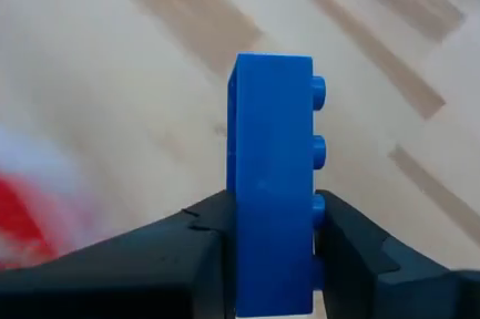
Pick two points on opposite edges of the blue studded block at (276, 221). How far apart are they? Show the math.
True size ≈ 6.5 cm
Endpoints: (276, 54), (276, 316)
Size in pixels = 316 - 54 = 262 px
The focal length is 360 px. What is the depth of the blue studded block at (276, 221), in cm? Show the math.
Distance from the camera = focal length * true size / size in pixels = 360 * 6.5 / 262 = 8.9 cm
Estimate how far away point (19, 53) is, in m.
0.228
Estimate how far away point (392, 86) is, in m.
0.199
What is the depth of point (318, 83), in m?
0.099
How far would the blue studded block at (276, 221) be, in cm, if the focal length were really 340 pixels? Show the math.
Distance from the camera = focal length * true size / size in pixels = 340 * 6.5 / 262 = 8.4 cm
